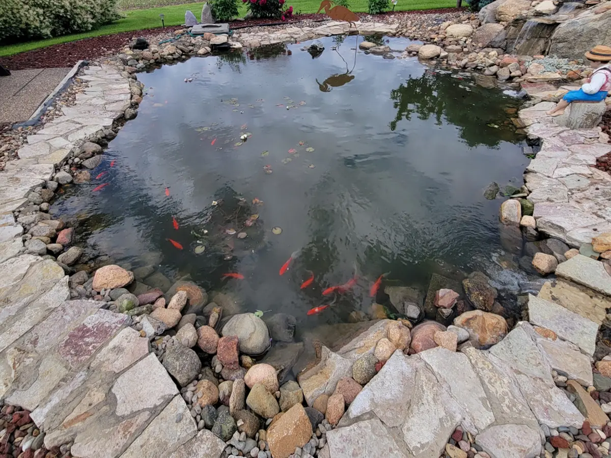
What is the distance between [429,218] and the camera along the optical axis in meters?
4.47

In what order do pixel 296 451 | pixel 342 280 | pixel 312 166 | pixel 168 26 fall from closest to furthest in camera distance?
pixel 296 451 < pixel 342 280 < pixel 312 166 < pixel 168 26

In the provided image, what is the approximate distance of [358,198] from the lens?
4828mm

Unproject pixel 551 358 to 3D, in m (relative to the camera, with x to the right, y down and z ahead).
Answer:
(1.98, 1.04, 2.62)

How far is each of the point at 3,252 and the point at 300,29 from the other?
12553 millimetres

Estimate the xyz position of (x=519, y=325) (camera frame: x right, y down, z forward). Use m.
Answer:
(1.92, 0.87, 2.91)

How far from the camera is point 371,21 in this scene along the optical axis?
13.3 meters

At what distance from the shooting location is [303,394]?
2.64m

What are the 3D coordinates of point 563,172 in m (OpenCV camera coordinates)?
(3.90, -0.85, 4.90)

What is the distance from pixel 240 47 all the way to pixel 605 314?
1221 centimetres

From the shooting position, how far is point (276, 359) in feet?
9.94

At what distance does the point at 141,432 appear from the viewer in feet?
7.30

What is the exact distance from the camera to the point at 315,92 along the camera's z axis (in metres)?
8.10

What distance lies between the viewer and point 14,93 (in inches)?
281

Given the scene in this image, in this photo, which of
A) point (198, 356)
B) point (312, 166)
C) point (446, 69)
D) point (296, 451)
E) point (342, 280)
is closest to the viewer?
point (296, 451)

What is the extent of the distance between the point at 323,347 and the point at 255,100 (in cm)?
647

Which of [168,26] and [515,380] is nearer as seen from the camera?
[515,380]

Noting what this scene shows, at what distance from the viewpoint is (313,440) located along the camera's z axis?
224cm

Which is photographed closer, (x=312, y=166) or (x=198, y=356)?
(x=198, y=356)

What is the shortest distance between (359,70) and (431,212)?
6542 mm

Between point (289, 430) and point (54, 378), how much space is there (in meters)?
1.88

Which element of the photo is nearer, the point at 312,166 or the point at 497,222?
the point at 497,222

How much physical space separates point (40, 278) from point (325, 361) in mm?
3054
